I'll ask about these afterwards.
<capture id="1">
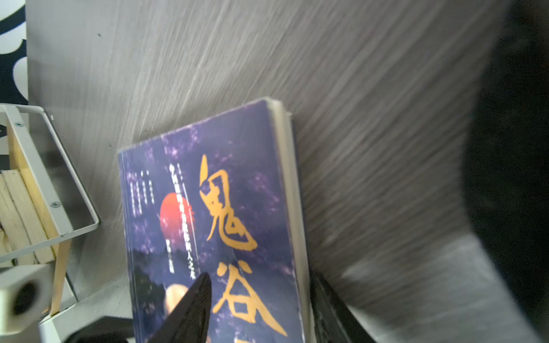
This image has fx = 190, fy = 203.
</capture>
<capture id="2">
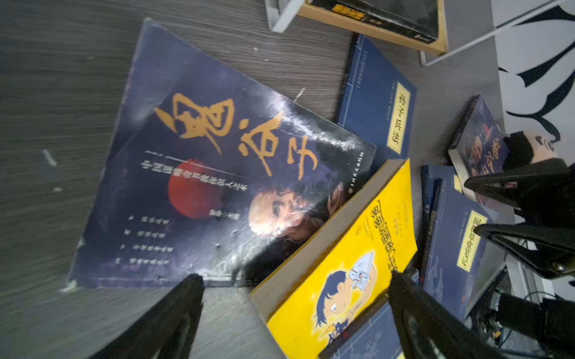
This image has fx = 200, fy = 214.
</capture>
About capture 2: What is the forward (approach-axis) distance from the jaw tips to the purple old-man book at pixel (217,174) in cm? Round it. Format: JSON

{"estimate_cm": 7}

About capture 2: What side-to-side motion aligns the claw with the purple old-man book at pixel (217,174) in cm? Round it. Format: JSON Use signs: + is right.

{"right_cm": -5}

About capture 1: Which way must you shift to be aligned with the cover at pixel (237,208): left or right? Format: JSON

{"estimate": "left"}

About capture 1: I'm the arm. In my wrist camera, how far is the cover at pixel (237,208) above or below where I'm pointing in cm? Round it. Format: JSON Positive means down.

{"down_cm": -4}

